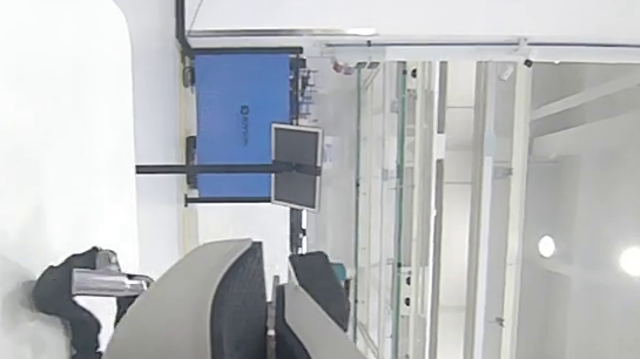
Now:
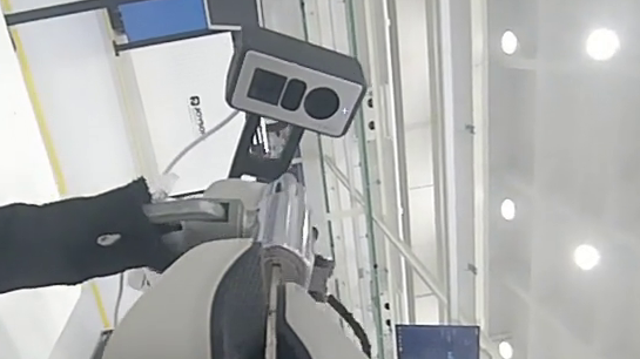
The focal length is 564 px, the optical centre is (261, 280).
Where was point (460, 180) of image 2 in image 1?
out of view
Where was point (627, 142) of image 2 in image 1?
out of view
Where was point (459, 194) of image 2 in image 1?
out of view
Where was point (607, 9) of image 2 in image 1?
out of view
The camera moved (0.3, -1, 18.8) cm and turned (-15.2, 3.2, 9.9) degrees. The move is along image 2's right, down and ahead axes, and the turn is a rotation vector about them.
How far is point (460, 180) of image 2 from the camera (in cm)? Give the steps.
Same point in image 1: out of view, so can't triangulate
Depth by eye ≈ 525.5 cm
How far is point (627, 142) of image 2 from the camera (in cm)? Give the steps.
Same point in image 1: out of view, so can't triangulate
Depth by eye ≈ 418.6 cm
